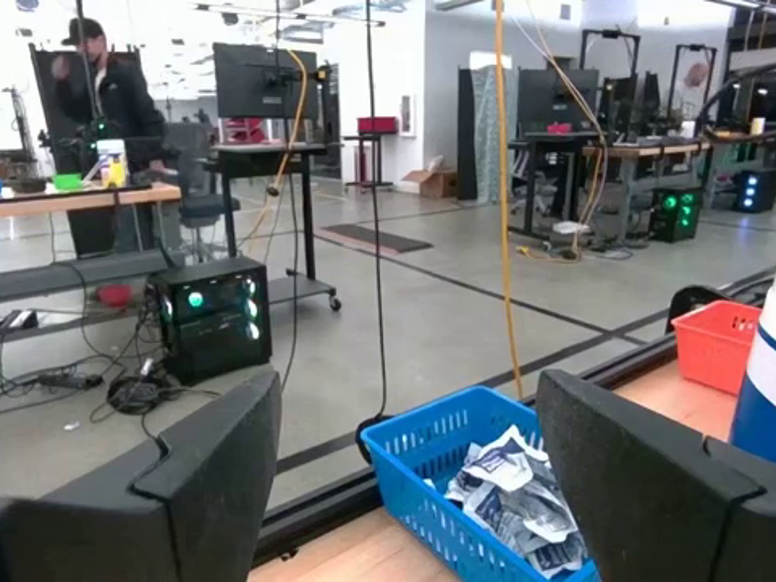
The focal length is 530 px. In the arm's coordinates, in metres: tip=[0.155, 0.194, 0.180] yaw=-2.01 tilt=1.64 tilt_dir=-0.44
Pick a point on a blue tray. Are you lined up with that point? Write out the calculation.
Blue tray: pixel (500, 484)
Spot straight below the gripper: below the image
Offset right in the image ≈ 0.066 m
Offset up in the image ≈ 0.155 m
Image right, in the arm's axes = (cos(yaw), sin(yaw)) = (cos(-2.01), sin(-2.01)) = (-0.425, -0.905)
Image up, in the arm's axes = (-sin(yaw), cos(yaw)) = (0.905, -0.425)
Move = offset right × image right + offset up × image up = 0.066 × (-0.425, -0.905) + 0.155 × (0.905, -0.425) = (0.112, -0.126) m
Goal = tip + move = (0.155, 0.194) + (0.112, -0.126) = (0.267, 0.068) m
Length of the move = √(0.112² + (-0.126)²) = 0.169 m
Lined up (within 0.02 m)? 0.169 ≥ 0.02, so no
